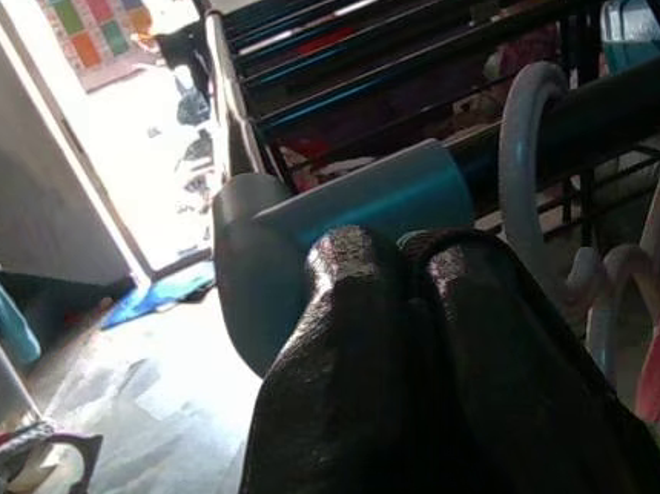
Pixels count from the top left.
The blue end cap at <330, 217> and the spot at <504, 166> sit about 4 centimeters from each other.
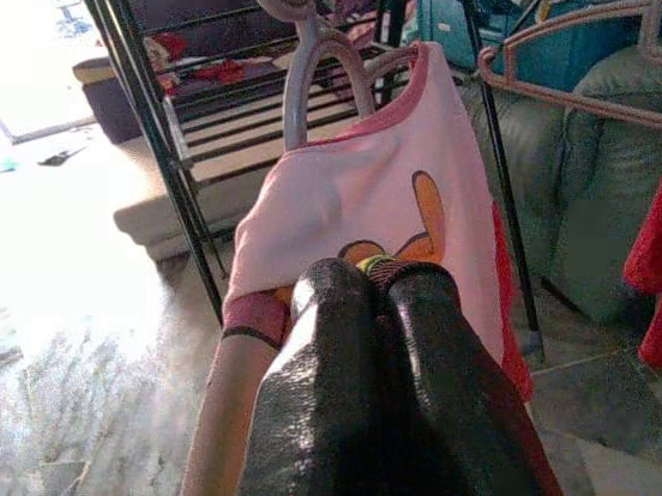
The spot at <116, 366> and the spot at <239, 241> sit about 108 centimeters from each other.
